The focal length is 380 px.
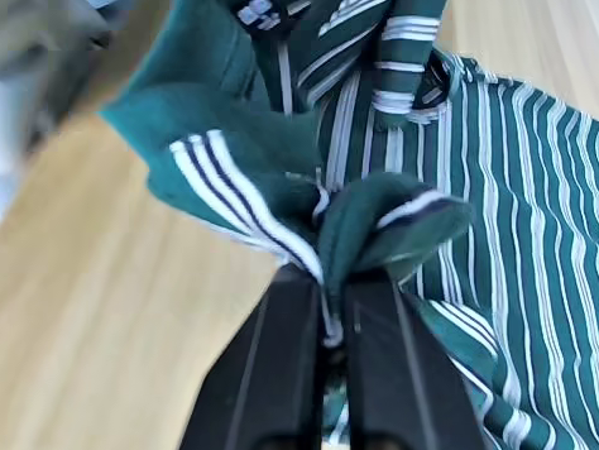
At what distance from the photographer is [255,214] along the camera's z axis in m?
0.082

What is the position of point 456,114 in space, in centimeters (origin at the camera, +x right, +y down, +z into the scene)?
(12.2, -8.6, 30.1)

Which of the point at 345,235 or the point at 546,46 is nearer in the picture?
the point at 345,235

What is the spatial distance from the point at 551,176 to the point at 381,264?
290 millimetres

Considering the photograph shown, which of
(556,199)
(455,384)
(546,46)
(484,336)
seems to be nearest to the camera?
(455,384)

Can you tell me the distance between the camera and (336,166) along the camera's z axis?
0.779ft

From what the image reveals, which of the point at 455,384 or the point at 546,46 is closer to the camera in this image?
the point at 455,384

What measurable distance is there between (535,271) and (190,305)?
0.214 meters

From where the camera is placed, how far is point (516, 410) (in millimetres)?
194

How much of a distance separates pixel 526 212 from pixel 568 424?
0.438 feet

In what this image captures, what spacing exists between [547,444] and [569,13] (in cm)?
46.3

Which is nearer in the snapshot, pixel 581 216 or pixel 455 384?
pixel 455 384

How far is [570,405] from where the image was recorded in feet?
0.688

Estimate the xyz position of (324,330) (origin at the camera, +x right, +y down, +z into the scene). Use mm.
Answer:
(5, 19, 70)

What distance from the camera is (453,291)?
8.44 inches

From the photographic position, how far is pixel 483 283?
0.227 m

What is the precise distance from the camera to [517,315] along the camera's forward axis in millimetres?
226

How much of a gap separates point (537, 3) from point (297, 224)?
0.498 m

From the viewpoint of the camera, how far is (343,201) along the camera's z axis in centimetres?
7.8

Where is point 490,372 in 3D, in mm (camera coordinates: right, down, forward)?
(100, 77, 199)

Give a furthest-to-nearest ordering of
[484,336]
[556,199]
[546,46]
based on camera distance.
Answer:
1. [546,46]
2. [556,199]
3. [484,336]

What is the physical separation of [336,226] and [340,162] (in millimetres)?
170

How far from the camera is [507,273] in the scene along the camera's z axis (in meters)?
0.238
